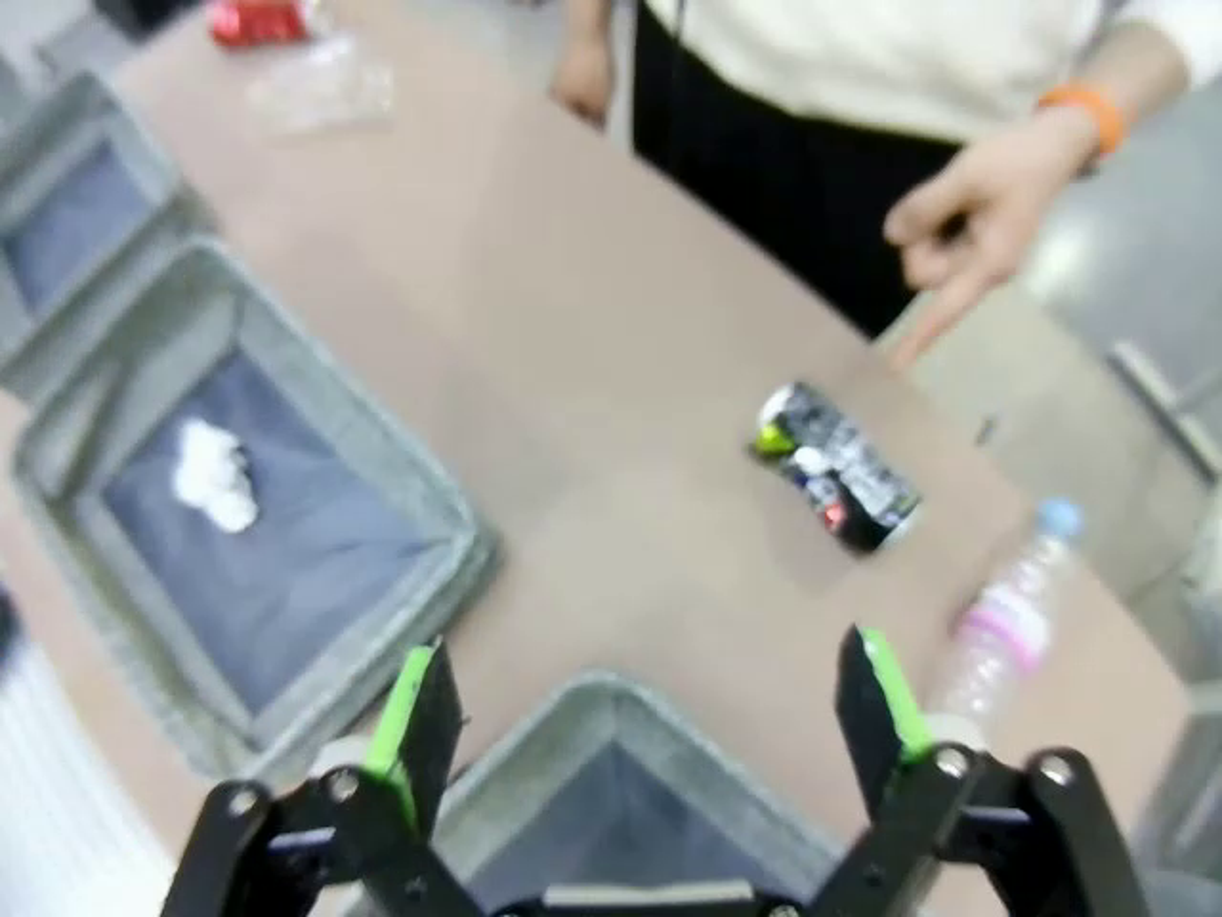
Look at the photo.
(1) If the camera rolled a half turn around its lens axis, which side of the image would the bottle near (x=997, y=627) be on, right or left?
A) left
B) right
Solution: A
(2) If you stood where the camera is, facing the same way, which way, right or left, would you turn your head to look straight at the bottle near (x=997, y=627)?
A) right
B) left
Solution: A
